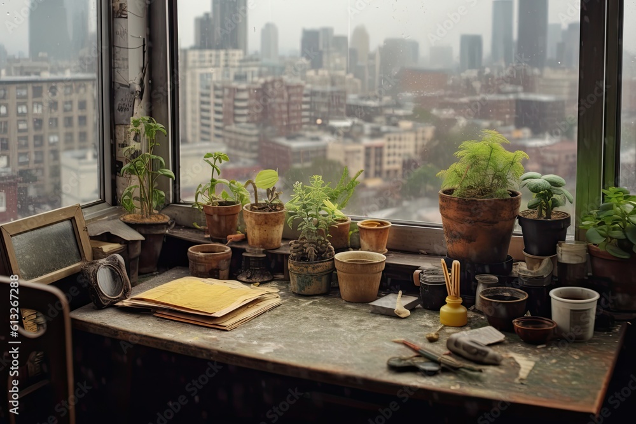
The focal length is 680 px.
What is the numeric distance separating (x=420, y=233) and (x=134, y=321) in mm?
1218

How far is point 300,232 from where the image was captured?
10.3ft

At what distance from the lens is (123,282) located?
2.67 metres

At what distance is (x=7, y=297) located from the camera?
5.66 ft

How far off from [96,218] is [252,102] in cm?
88

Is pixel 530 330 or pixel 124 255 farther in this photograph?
pixel 124 255

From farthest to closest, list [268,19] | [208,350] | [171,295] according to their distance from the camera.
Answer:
[268,19]
[171,295]
[208,350]

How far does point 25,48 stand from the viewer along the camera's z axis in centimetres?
275

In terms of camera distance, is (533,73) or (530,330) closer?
(530,330)

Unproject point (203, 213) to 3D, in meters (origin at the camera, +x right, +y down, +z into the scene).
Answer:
(-0.55, 0.01, 3.25)

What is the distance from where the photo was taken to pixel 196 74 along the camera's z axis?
327cm

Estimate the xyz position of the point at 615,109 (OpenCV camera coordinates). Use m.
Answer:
(1.09, -0.38, 2.49)

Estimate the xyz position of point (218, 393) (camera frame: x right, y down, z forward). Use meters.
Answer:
(-0.44, 0.80, 3.01)

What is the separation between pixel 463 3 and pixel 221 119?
4.05 ft

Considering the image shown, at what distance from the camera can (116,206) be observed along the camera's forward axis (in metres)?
3.23

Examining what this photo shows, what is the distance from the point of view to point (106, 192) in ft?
10.5

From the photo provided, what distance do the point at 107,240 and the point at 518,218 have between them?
5.51ft

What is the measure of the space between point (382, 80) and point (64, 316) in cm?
173

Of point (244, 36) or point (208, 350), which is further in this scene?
point (244, 36)

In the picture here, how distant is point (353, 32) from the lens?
2.91 metres

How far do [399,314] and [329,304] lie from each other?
0.97 feet

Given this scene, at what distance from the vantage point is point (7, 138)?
2689mm

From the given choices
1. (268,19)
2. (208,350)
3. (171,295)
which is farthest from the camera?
(268,19)
